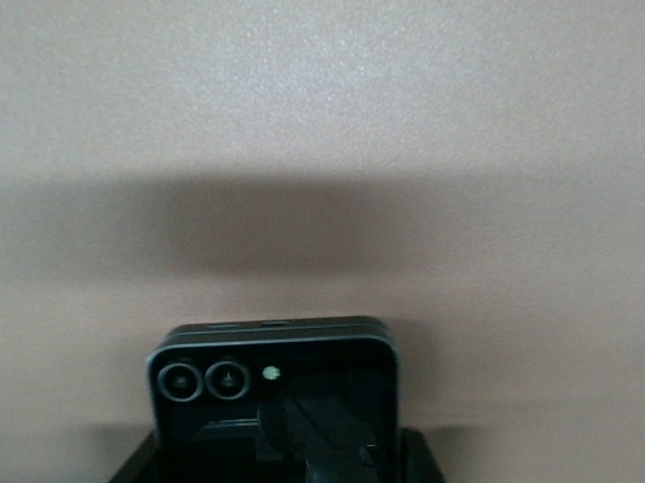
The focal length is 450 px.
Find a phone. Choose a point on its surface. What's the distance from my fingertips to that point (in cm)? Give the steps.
Where the fingertips would meet: at (288, 446), depth ≈ 16.4 cm
Phone: at (276, 411), depth ≈ 12.9 cm
Ahead = object depth - fingertip depth = 12.9 - 16.4 = -3.5 cm
Right of the fingertips ≈ -0.2 cm
Down from the fingertips ≈ -2.4 cm
Total distance = √(ahead² + right² + down²) = √((-3.5)² + (-0.2)² + (-2.4)²) = 4.2 cm
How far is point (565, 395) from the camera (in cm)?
14.5
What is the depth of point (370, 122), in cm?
12.0
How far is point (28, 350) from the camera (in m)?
0.136
